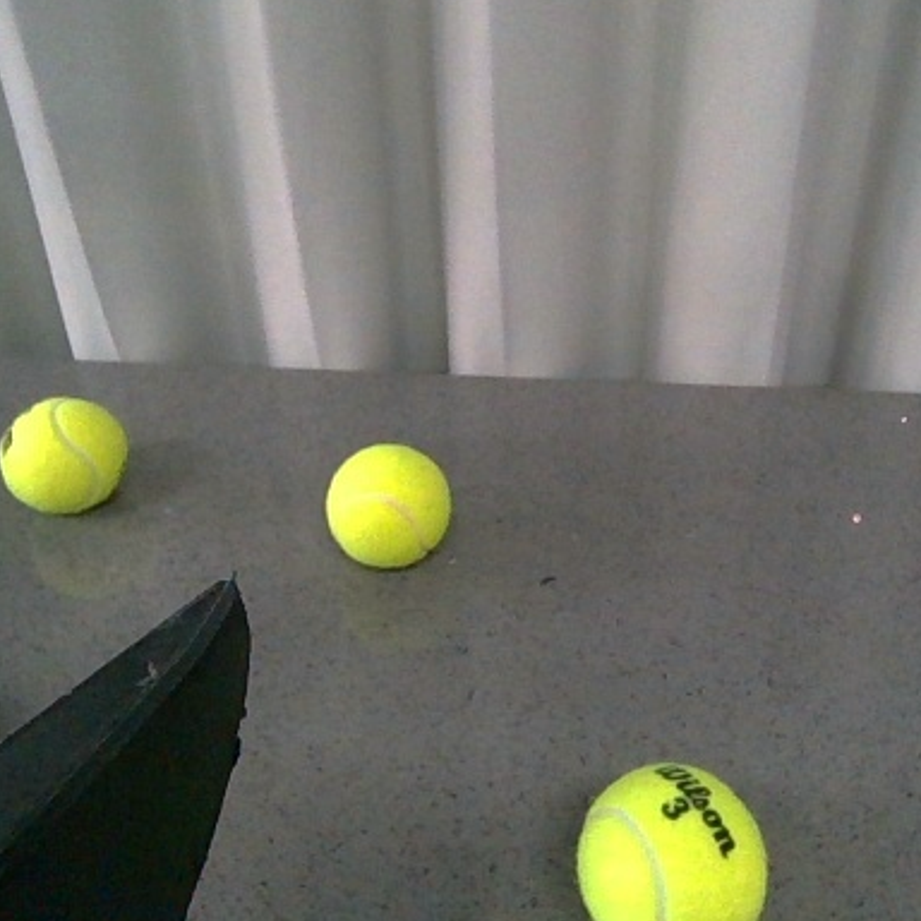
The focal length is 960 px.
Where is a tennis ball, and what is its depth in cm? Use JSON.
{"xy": [672, 845], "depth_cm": 31.6}
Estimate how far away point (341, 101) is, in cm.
63.9
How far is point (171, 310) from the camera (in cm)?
73.9
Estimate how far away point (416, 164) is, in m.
0.674
